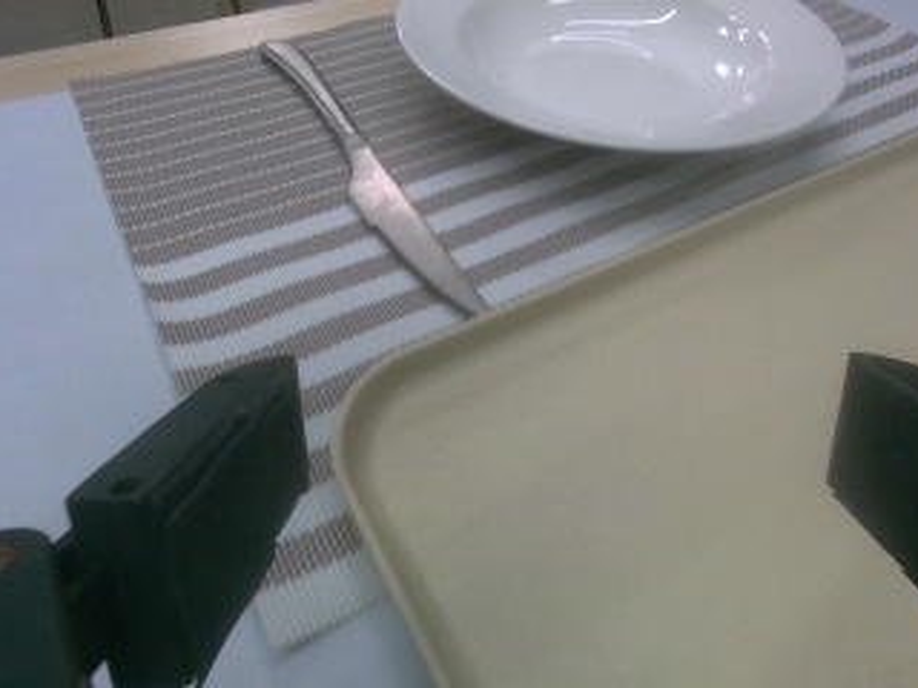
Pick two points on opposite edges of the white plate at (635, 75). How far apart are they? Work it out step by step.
Real size ≈ 18.2 cm
Edge pixels: (428, 75), (841, 75)
Size in the image = 841 − 428 = 413 px
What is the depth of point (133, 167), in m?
0.260
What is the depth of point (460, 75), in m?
0.266
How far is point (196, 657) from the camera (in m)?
0.065
